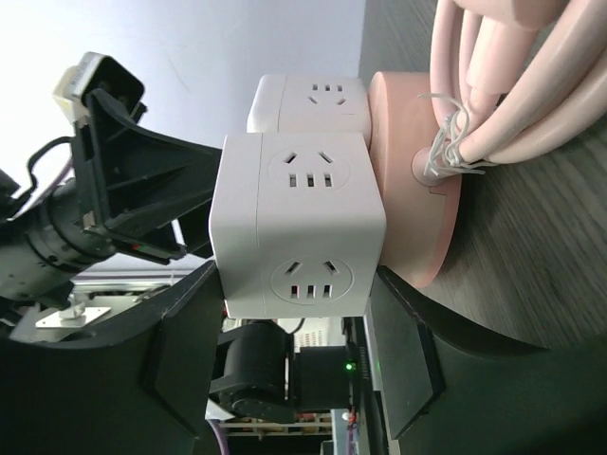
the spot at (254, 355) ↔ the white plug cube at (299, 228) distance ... 26 cm
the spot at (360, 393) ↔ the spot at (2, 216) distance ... 32 cm
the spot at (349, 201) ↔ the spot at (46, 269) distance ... 22 cm
